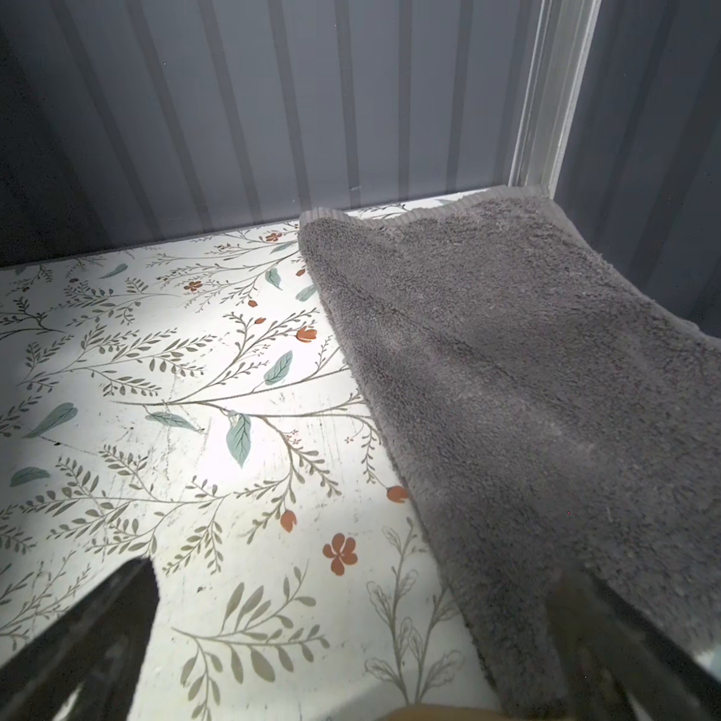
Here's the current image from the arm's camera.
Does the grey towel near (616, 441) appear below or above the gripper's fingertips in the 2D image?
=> In the 2D image, the grey towel near (616, 441) is above the gripper's fingertips.
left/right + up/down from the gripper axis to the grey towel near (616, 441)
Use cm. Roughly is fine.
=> Go 12 cm right and 3 cm down.
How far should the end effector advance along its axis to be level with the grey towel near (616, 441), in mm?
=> Estimated 87 mm.
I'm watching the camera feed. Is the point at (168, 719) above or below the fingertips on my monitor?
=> The point at (168, 719) appears below the fingertips in the camera image.
